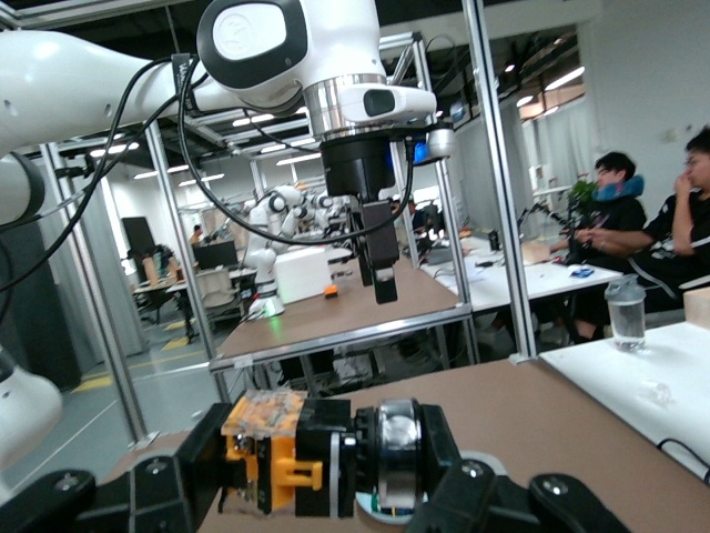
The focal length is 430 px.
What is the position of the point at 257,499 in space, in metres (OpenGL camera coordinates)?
(-0.030, -0.070, -0.129)

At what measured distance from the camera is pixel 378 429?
134mm

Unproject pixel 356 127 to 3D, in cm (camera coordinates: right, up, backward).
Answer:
(-0.1, 12.3, -37.3)

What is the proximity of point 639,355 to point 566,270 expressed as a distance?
44.57 inches

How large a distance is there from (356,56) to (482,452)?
0.79 meters

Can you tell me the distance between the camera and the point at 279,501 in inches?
5.07

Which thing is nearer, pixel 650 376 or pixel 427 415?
pixel 427 415

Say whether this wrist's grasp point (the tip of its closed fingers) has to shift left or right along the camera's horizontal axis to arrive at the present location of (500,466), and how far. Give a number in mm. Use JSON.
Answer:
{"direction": "right", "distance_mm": 274}

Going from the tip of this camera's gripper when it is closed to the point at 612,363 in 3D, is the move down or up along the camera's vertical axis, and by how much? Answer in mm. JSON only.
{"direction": "down", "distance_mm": 190}

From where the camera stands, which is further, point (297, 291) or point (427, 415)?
point (297, 291)

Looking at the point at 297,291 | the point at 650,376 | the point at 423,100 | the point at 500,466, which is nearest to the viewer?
the point at 423,100

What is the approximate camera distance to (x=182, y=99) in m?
0.41

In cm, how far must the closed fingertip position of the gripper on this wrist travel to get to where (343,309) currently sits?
214.5

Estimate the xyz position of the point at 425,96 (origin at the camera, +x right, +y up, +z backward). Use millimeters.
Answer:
(61, 156, -388)

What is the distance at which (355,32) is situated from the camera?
0.37 meters

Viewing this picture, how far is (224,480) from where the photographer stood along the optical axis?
132 millimetres

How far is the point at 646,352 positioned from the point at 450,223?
0.93m

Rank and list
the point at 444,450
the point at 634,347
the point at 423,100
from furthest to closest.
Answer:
the point at 634,347 → the point at 423,100 → the point at 444,450

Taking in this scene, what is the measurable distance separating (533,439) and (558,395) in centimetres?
19.3

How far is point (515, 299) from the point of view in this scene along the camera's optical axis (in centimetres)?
123.1

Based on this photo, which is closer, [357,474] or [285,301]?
[357,474]

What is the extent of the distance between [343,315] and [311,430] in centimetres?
204.9

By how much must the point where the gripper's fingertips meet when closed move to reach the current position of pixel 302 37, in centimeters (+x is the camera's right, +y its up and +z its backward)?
(-3.6, 25.3, -19.4)

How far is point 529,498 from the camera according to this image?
0.11 metres

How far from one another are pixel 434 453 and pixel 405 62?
6.859 feet

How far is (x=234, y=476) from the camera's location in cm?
12.9

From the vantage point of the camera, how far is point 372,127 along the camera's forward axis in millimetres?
379
